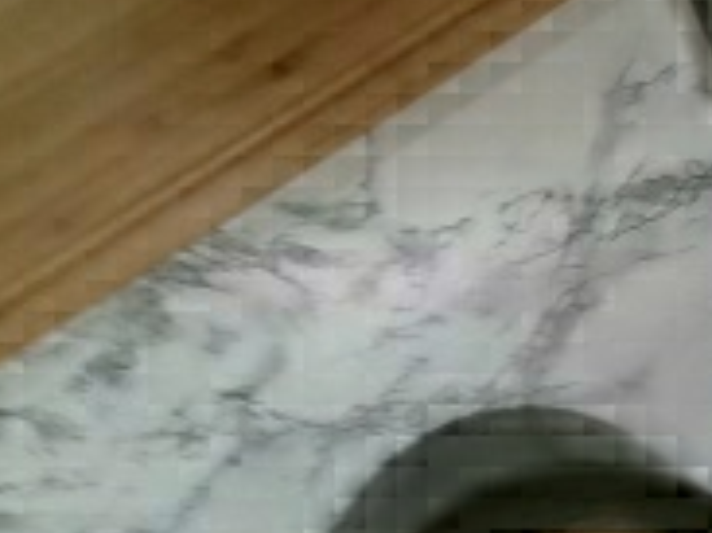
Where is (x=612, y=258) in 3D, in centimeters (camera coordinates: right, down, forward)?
(10.4, -0.3, 48.1)

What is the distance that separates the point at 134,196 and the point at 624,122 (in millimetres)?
193

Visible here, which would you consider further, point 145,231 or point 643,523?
point 145,231

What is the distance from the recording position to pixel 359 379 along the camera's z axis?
1.579 ft

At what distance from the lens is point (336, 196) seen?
1.575 ft

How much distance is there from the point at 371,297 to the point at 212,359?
0.065m

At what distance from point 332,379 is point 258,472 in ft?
0.148

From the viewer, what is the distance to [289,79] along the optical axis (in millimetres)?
463

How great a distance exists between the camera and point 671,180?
1.578ft

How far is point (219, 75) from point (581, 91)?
0.143 meters

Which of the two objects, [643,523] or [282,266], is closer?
[643,523]

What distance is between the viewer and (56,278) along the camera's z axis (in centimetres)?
46.7

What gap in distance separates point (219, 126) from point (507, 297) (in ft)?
0.427

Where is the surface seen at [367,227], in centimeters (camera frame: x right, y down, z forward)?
(0.5, -1.5, 48.0)

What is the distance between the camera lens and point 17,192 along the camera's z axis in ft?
1.522

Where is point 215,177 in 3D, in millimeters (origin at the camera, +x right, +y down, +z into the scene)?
(-52, -34, 465)

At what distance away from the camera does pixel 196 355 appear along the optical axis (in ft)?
1.578

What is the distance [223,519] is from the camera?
1.584ft

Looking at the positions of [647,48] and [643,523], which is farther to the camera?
[647,48]

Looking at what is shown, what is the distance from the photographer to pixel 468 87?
0.480 m

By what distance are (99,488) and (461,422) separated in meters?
0.138
